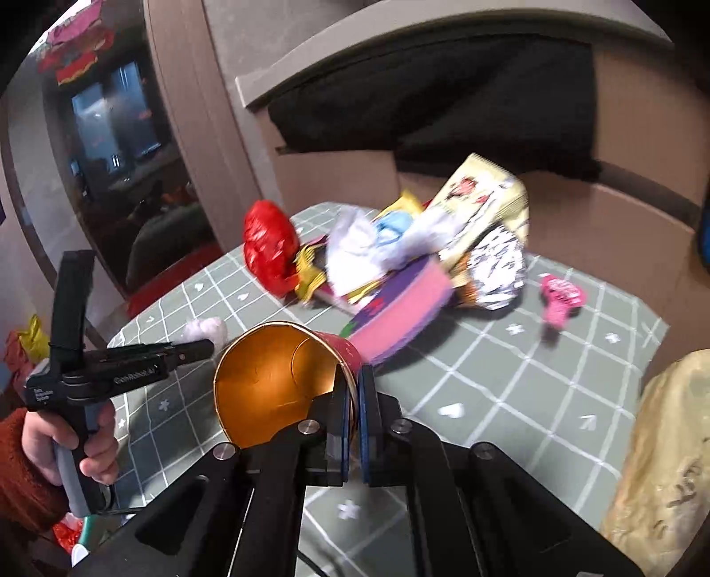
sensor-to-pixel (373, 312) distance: 20.2 cm
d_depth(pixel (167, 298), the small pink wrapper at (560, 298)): 17.6 cm
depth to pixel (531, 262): 27.6 cm
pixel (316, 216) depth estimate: 49.9 cm
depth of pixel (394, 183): 42.6 cm
